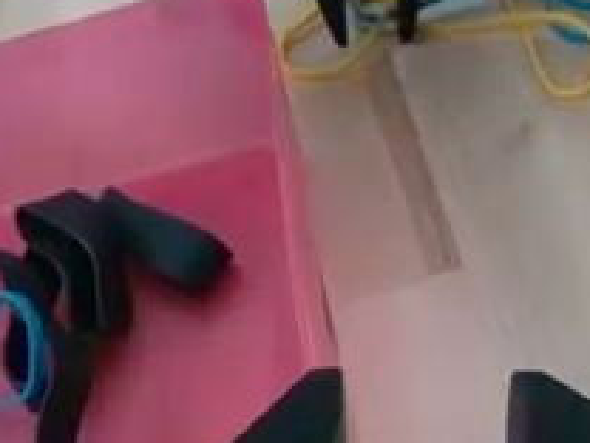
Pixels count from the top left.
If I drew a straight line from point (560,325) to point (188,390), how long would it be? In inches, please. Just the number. 4.5
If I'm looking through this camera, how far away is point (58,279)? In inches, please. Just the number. 11.7
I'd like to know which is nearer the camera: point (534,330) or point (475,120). point (534,330)
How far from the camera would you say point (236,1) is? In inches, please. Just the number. 11.2
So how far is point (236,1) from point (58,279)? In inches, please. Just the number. 4.1
